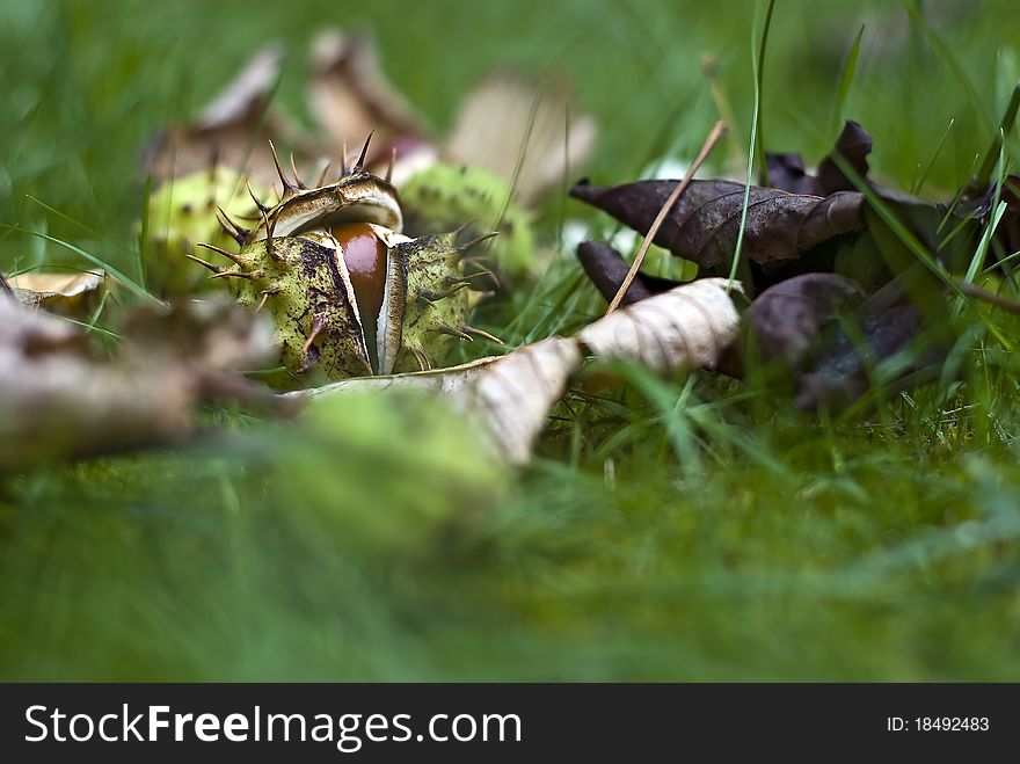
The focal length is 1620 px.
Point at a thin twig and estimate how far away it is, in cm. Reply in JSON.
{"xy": [664, 212], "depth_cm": 34.7}
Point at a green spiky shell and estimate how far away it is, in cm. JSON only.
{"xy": [326, 286], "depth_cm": 32.4}
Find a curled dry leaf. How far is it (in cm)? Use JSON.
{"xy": [555, 358], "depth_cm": 30.3}
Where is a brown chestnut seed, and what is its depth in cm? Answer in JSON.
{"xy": [365, 276], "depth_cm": 32.8}
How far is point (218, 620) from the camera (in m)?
0.26
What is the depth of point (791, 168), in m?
0.37
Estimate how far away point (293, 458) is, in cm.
25.6
